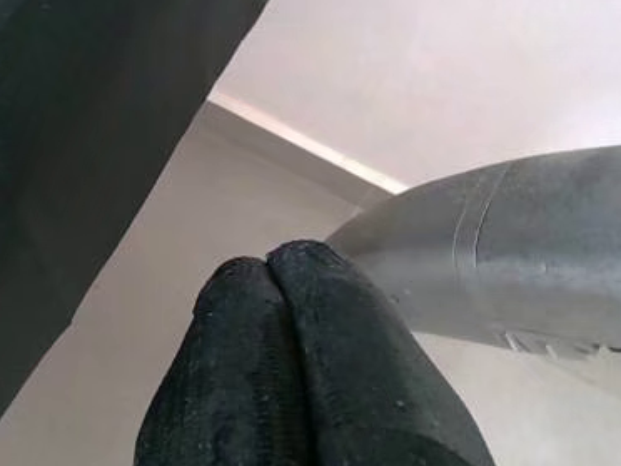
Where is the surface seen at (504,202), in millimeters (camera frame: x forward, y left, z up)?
(336, -91, 15)

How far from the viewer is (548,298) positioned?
319 millimetres

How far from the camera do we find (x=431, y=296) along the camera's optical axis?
1.265 ft

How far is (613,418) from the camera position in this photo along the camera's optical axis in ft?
3.241

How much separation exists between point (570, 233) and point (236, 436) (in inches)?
10.65

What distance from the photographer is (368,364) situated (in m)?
0.068

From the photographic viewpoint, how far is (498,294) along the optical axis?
1.126 feet

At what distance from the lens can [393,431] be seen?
0.062m

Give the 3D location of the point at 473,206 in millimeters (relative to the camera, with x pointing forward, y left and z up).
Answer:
(351, -80, 14)

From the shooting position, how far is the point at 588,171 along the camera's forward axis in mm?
308

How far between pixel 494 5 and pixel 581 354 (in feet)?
1.286

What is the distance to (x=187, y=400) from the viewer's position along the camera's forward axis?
0.224 ft

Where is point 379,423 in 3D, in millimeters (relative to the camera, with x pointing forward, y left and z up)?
(62, -6, -17)

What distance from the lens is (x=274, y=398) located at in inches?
2.58

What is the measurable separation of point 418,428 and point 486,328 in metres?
0.319
